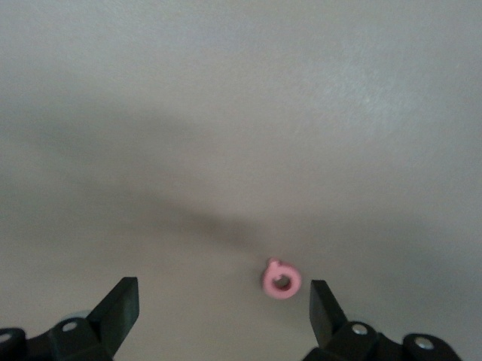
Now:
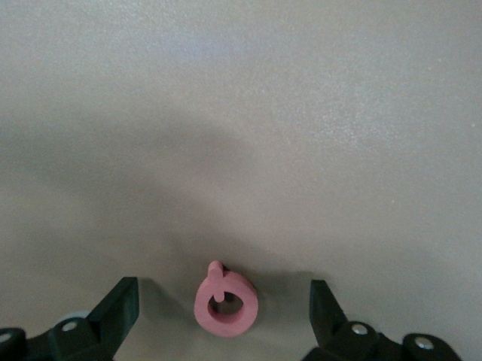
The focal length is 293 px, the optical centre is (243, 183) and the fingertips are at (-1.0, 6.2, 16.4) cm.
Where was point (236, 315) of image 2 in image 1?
[285, 287]
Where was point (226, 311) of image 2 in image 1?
[281, 285]
